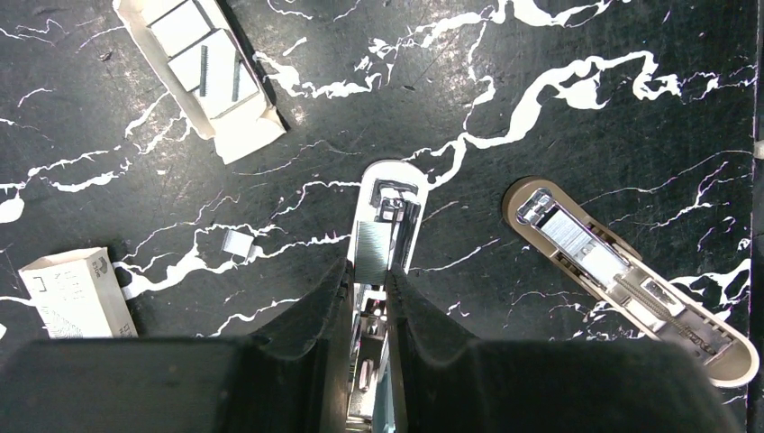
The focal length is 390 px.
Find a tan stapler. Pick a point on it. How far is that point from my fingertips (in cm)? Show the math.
Where the fingertips would meet: at (368, 266), depth ≈ 14.9 cm
Tan stapler: at (585, 248), depth ≈ 17.6 cm
Forward = object depth − fingertip depth = 17.6 − 14.9 = 2.7 cm
Right of the fingertips ≈ 9.8 cm
Down from the fingertips ≈ -0.5 cm
Distance = √(forward² + right² + down²) = √(2.7² + 9.8² + (-0.5)²) = 10.2 cm
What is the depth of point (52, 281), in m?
0.160
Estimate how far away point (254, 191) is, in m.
0.175
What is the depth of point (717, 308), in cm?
21.6
